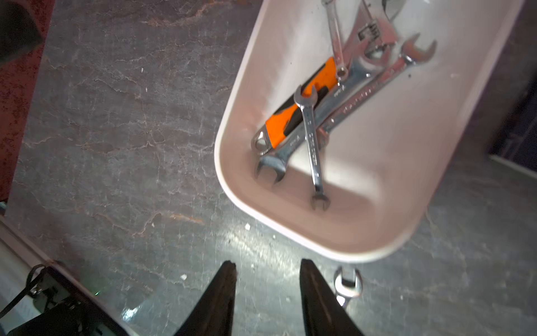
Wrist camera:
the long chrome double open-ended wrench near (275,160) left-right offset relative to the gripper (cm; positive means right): 1.0
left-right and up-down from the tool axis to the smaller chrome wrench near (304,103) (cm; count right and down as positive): 3.9, -5.6
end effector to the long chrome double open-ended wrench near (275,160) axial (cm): 12.9
